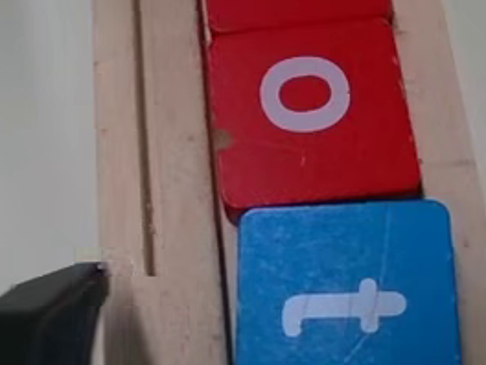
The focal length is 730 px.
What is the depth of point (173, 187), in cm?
12.3
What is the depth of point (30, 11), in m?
0.14
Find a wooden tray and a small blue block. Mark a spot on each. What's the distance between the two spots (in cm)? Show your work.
Wooden tray: pixel (168, 240), depth ≈ 12.0 cm
Small blue block: pixel (348, 336), depth ≈ 10.3 cm
Gap across the image ≈ 3.0 cm
Depth gap = 12.0 - 10.3 = 1.7 cm
Total distance = sqrt(gap across the image^2 + depth gap^2) = sqrt(3.0^2 + 1.7^2) = 3.4 cm
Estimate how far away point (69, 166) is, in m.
0.13
